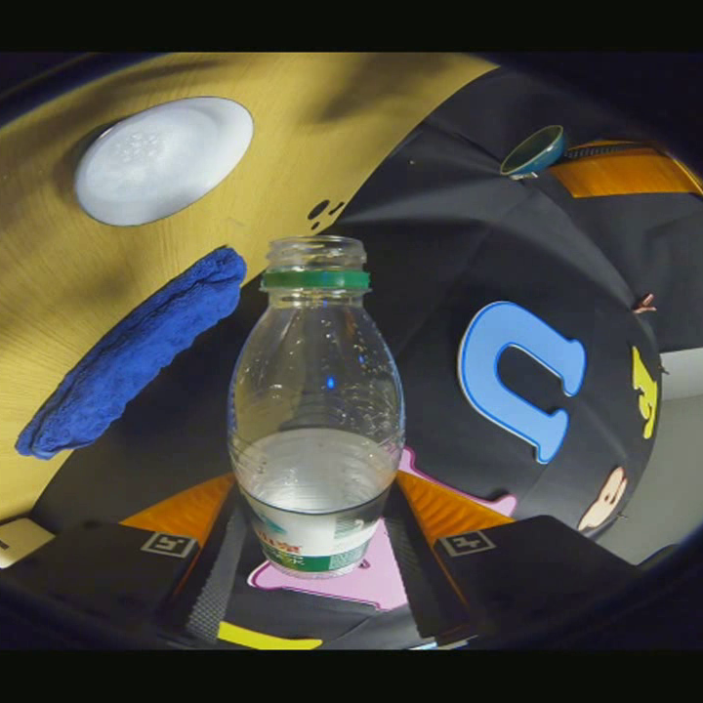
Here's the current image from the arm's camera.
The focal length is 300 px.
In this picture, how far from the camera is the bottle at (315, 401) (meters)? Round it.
0.09 m

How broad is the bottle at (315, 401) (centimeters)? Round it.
6 cm

